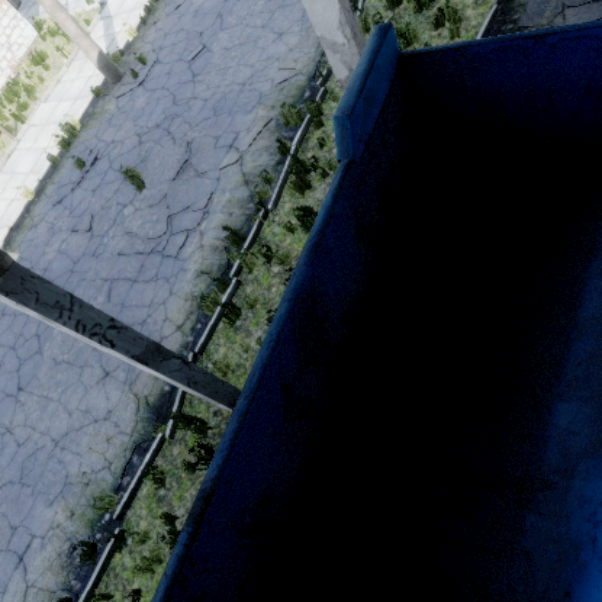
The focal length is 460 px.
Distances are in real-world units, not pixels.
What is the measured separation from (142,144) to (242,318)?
6.94m

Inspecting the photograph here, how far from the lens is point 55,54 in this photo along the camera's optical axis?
18860 millimetres

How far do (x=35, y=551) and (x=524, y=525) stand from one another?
805cm

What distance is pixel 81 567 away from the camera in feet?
23.3

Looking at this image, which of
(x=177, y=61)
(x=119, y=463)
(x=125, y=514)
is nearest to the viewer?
(x=125, y=514)

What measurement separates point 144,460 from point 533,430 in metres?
6.00

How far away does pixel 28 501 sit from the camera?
832cm

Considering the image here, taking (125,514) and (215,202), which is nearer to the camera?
(125,514)

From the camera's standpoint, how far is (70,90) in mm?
16498

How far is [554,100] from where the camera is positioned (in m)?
4.40

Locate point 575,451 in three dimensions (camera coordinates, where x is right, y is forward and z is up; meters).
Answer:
(2.00, 3.29, -1.11)

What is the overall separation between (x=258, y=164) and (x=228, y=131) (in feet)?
5.56

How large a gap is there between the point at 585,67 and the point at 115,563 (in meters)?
8.44

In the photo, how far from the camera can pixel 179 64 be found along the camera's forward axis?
13639 mm

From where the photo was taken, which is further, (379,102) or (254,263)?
(254,263)

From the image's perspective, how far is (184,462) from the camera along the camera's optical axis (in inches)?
276

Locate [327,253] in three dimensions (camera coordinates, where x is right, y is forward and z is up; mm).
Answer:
(228, 4122, 402)

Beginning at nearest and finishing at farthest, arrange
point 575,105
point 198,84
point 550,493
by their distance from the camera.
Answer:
1. point 550,493
2. point 575,105
3. point 198,84

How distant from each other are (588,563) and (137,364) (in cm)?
465

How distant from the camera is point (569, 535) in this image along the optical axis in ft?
9.82

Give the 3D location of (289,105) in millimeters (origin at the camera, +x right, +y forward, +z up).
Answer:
(-250, 10354, 4142)

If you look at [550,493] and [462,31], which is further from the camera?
[462,31]

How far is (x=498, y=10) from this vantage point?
879 cm
